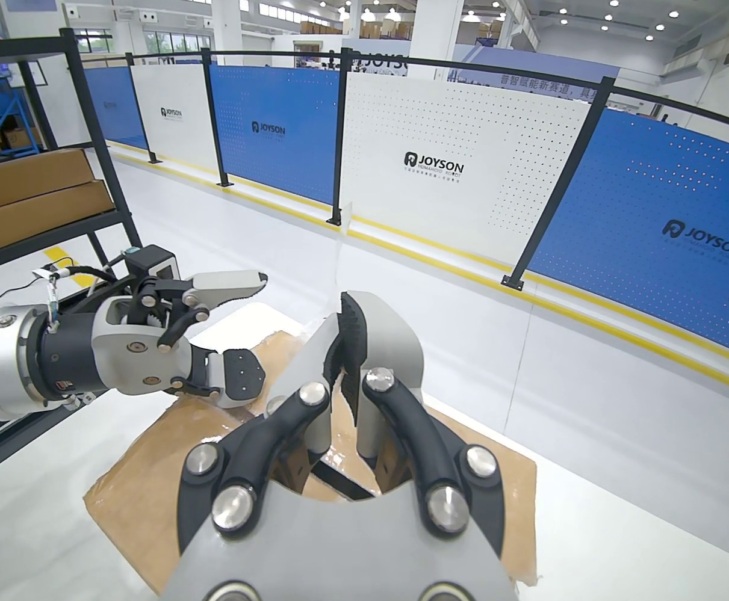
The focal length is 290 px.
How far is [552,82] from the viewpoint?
5.050ft

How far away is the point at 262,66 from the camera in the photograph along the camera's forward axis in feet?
6.996

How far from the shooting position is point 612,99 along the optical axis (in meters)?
1.439

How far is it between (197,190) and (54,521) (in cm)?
287.1

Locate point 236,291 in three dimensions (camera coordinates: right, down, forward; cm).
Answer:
(-8.9, -0.4, 20.1)

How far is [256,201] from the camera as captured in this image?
2.519 m

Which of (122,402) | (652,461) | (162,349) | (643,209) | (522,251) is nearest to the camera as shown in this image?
(162,349)

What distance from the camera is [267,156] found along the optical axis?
2417mm

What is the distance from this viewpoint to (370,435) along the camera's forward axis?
0.092 m

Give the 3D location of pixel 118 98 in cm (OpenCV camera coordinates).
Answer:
(-253.0, -206.8, 273.6)

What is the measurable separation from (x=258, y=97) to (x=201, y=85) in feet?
2.194

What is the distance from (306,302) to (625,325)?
1.874 meters

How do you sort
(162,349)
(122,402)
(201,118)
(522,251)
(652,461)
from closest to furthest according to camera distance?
(162,349) → (122,402) → (652,461) → (522,251) → (201,118)

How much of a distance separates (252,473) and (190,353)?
22.8 cm

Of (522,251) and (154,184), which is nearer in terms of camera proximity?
(522,251)

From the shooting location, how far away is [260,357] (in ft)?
1.101

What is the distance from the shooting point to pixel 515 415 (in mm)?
1202

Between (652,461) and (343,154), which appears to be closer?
(652,461)

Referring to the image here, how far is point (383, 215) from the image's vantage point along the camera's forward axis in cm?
224.1

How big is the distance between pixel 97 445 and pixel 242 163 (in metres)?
2.711

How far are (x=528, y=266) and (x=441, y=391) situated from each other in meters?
1.228

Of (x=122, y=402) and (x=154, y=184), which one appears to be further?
(x=154, y=184)

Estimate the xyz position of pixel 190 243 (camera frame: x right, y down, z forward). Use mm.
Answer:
(-1146, -355, 1867)
